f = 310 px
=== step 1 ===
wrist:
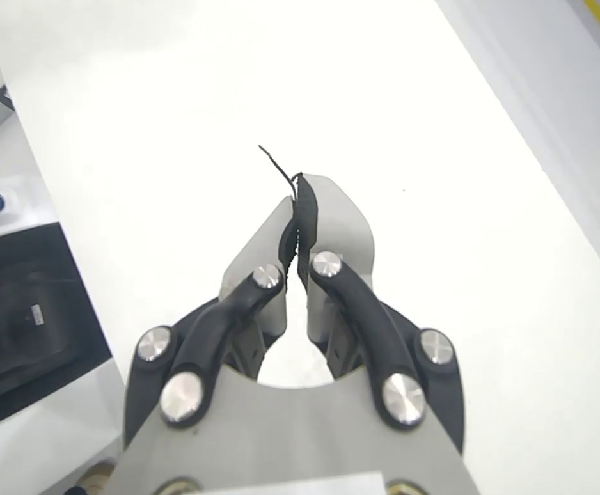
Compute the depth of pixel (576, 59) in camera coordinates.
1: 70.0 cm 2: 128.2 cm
2
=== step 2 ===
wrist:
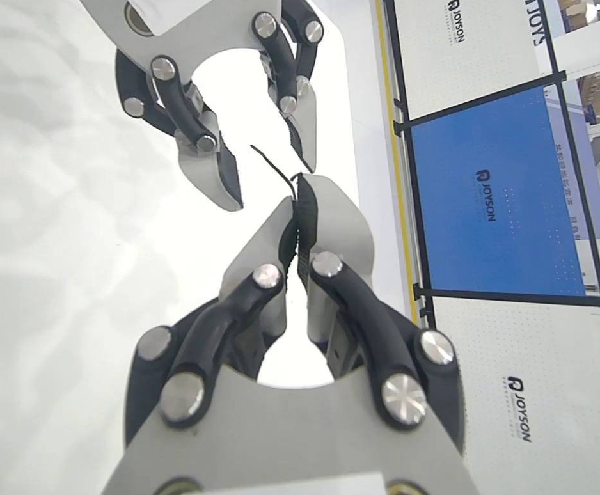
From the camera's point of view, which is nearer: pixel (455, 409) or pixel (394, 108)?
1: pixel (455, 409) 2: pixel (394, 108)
1
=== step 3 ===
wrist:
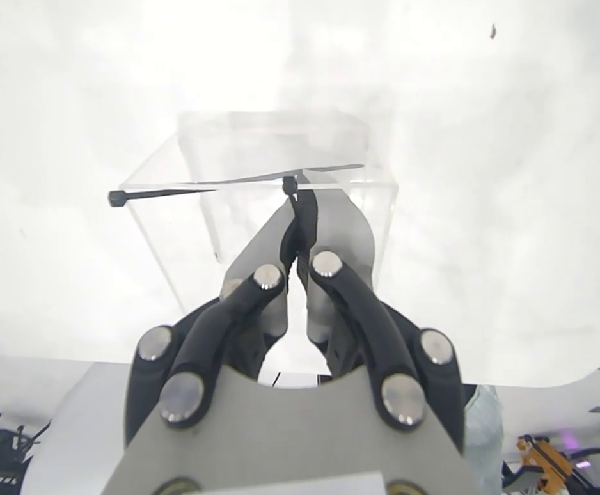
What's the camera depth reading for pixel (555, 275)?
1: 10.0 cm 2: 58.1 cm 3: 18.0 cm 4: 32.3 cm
3
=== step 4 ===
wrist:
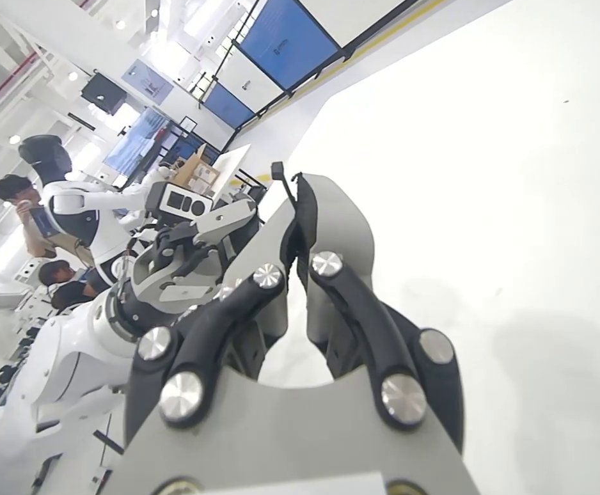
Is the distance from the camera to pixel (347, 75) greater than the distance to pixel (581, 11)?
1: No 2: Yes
2
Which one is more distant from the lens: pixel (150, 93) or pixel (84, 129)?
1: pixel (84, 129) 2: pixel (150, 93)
1
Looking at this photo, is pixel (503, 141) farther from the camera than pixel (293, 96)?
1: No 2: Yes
1
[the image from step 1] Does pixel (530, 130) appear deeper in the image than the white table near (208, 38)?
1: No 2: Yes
2
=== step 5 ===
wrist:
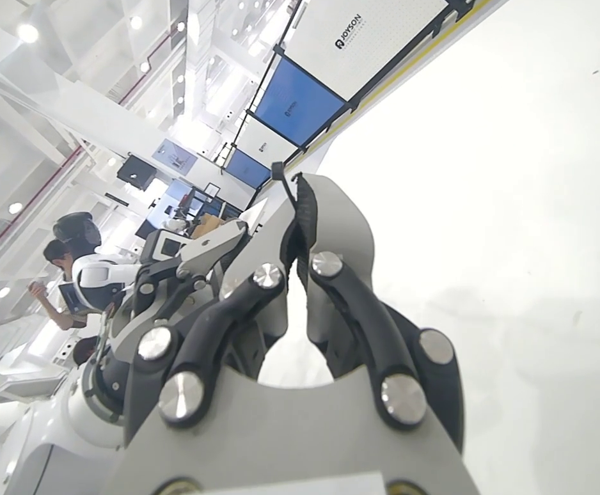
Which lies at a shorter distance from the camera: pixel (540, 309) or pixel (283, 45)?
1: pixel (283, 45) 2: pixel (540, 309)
2
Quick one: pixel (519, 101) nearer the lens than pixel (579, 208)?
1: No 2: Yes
1
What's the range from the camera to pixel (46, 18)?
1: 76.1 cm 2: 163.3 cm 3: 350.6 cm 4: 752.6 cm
3
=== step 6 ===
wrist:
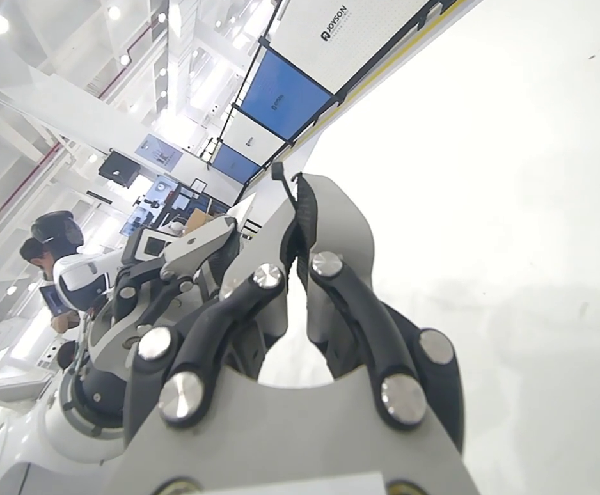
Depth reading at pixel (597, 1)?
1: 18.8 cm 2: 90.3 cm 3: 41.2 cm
1
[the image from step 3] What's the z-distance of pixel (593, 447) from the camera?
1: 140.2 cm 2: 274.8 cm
2
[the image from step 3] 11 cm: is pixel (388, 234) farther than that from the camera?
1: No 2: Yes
2
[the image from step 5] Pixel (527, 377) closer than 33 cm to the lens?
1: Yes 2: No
1
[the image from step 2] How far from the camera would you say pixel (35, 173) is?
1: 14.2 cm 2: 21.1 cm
2
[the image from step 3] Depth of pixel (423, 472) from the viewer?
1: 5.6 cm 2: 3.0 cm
1
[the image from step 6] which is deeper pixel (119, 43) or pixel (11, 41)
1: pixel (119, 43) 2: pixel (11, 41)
1
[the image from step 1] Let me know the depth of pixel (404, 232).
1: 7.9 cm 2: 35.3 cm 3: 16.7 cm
2
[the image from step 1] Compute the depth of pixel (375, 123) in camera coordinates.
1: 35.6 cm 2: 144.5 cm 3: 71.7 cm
1
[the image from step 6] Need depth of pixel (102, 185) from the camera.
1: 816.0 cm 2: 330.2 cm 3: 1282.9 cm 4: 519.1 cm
4
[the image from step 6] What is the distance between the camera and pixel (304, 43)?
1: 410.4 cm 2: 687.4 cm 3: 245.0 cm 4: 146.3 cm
3
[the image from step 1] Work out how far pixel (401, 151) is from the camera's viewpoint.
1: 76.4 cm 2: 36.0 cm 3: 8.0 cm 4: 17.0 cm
2
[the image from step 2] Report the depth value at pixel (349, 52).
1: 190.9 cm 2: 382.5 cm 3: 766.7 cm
1
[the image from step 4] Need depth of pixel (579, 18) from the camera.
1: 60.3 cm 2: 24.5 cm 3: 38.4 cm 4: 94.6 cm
2
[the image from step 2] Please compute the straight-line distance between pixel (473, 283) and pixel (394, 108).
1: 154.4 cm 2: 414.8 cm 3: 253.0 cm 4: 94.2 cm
1
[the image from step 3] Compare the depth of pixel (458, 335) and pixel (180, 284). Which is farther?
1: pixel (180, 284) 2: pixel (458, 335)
2
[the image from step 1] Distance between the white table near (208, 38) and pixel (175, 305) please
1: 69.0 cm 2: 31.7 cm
2
